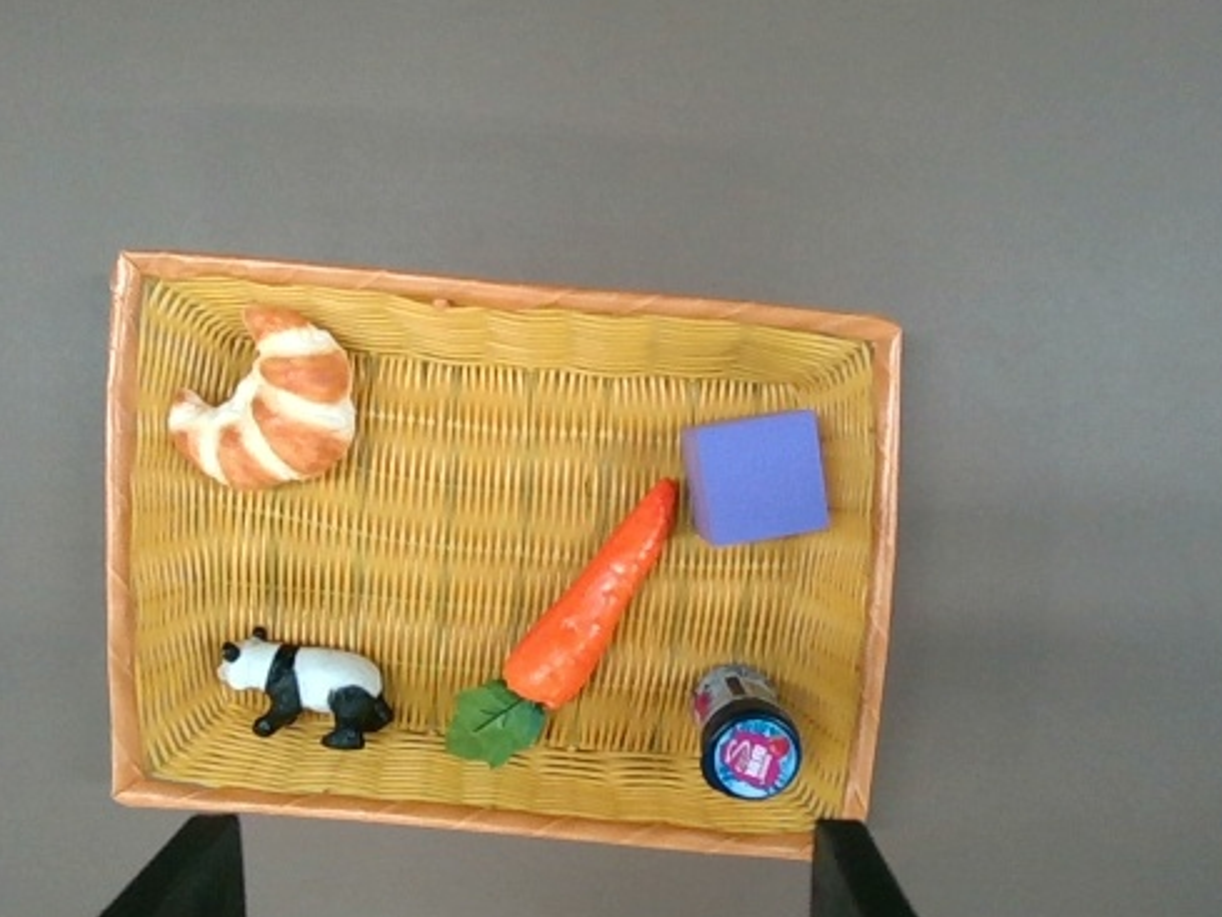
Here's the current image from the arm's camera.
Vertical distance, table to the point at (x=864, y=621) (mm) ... 65
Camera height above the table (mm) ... 551
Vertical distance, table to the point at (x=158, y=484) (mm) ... 38
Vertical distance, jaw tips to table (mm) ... 393
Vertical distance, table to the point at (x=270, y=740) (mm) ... 26
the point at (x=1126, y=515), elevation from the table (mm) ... 0
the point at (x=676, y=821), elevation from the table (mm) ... 55
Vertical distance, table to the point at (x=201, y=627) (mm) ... 18
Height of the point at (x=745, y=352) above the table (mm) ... 38
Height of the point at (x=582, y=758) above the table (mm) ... 16
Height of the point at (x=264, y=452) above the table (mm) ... 50
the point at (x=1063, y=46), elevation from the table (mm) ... 0
